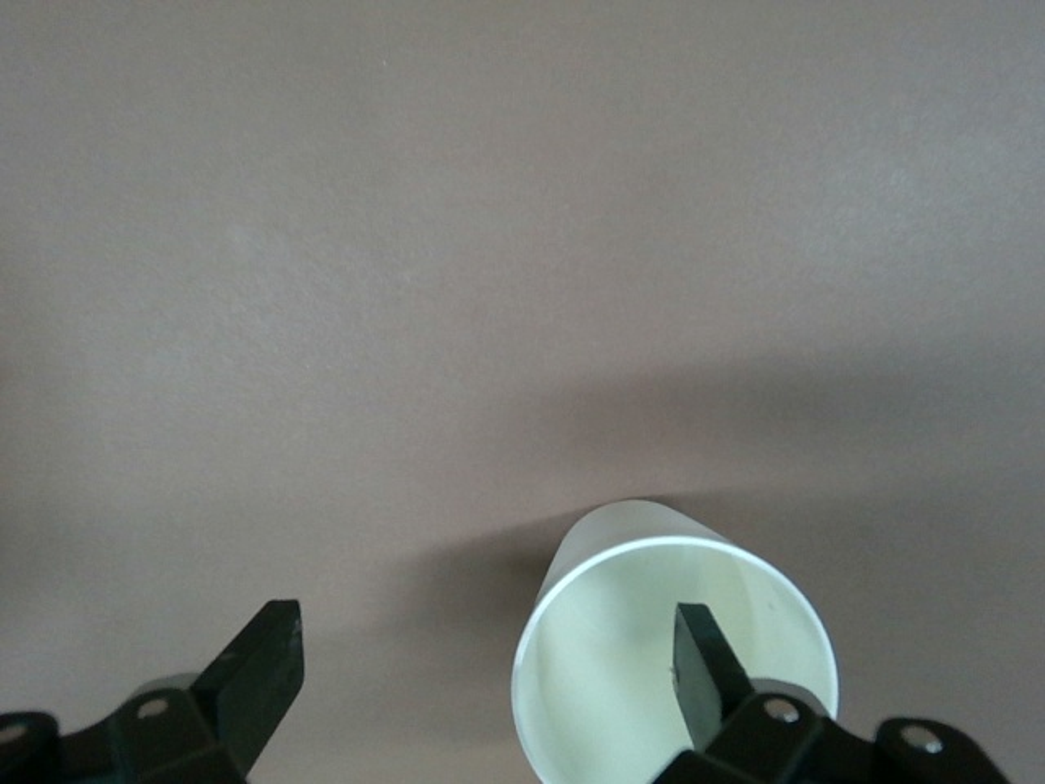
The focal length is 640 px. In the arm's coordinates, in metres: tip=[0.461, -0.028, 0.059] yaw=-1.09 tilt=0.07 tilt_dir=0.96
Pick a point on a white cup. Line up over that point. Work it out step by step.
White cup: pixel (585, 717)
Going straight down, the gripper lands at: (506, 563)
Gap right in the picture ~ 0.026 m
Gap up in the picture ~ -0.036 m
Picture right, in the arm's axes = (cos(yaw), sin(yaw)) = (cos(-1.09), sin(-1.09)) = (0.462, -0.887)
Picture up, in the arm's axes = (-sin(yaw), cos(yaw)) = (0.887, 0.462)
Move = gap right * picture right + gap up * picture up = 0.026 * (0.462, -0.887) + (-0.036) * (0.887, 0.462) = (-0.020, -0.040) m
Target = tip + move = (0.461, -0.028) + (-0.020, -0.040) = (0.441, -0.068) m
Distance to move = sqrt((-0.020)**2 + (-0.040)**2) = 0.045 m
Lined up to begin with (within 0.02 m)? 0.045 >= 0.02, so no
